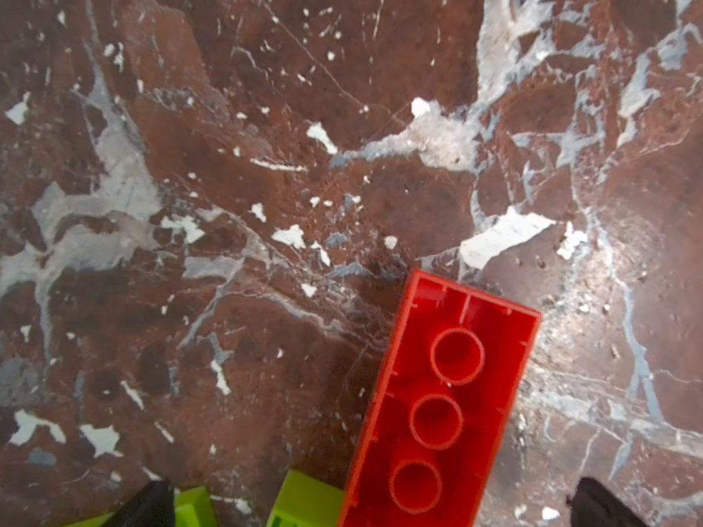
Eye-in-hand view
**Question:** How far is the surface at (534, 522) from where the picture was taken? Tell me briefly.
**Answer:** Around 12.5 centimeters.

**Question:** I'd like the distance from the camera to the red brick. Tell me briefly.
**Answer:** About 10.5 centimeters from the camera.

